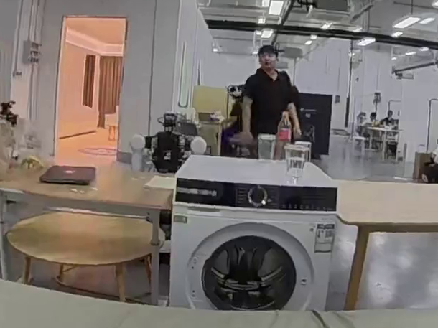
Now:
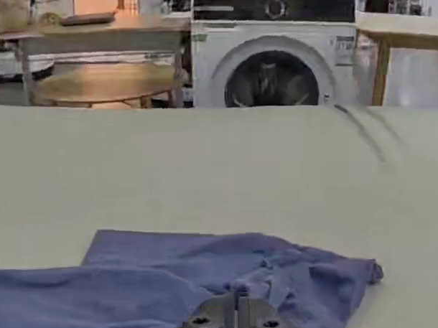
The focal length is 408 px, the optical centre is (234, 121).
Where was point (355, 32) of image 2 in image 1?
[335, 220]
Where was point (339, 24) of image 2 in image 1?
[319, 212]
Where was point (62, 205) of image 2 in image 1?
out of view
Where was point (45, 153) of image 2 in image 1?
out of view
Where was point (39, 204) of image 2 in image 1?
out of view
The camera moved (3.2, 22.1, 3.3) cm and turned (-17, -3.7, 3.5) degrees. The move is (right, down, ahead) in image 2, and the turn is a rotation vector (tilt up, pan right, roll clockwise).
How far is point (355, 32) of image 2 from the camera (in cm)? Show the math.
Same point in image 1: (335, 220)
Lens distortion: too large to triangulate
Depth by eye ≈ 137.0 cm
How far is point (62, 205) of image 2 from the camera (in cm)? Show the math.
Same point in image 1: out of view, so can't triangulate
Depth by eye ≈ 57.6 cm
